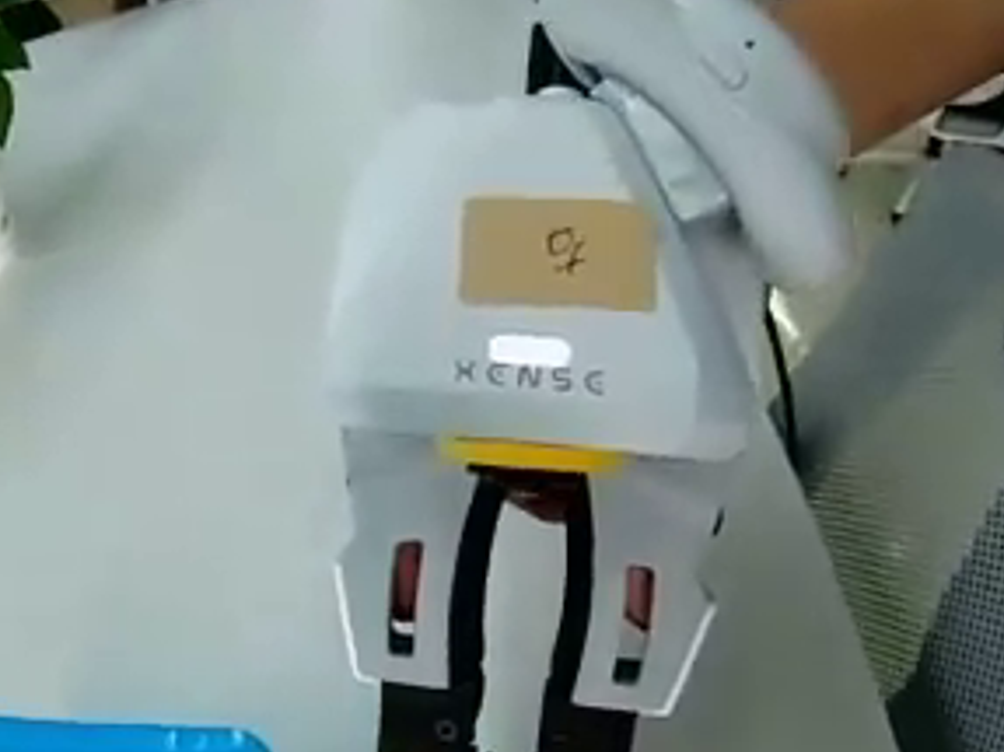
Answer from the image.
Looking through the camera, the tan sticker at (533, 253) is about 9 centimeters away.
